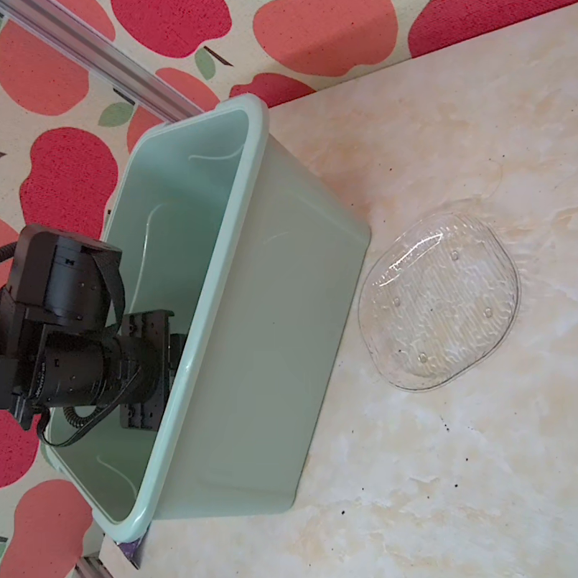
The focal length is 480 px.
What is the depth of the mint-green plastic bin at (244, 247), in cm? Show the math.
Actual size ≈ 30.0 cm
Edge pixels: (154, 517), (268, 130)
Size in the image = sqrt((268 - 154)^2 + (517 - 130)^2) = 403 px
Depth = focal length * actual size / size in the image = 480 * 30.0 / 403 = 35.7 cm
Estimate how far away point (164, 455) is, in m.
0.365
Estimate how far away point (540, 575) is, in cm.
33.2
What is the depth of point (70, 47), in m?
0.697
